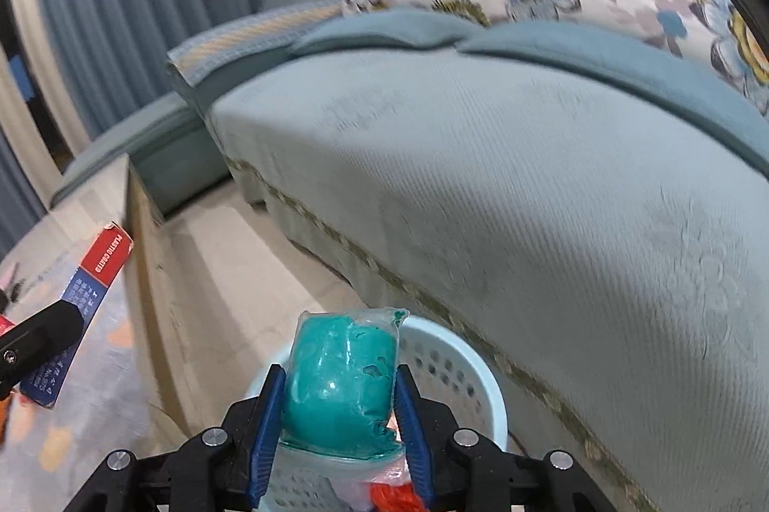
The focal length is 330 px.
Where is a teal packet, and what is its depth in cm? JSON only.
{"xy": [341, 377], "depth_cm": 10.5}
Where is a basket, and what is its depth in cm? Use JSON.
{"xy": [299, 506], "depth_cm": 32.1}
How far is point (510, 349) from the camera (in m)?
0.335
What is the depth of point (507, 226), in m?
0.245
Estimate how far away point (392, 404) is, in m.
0.107
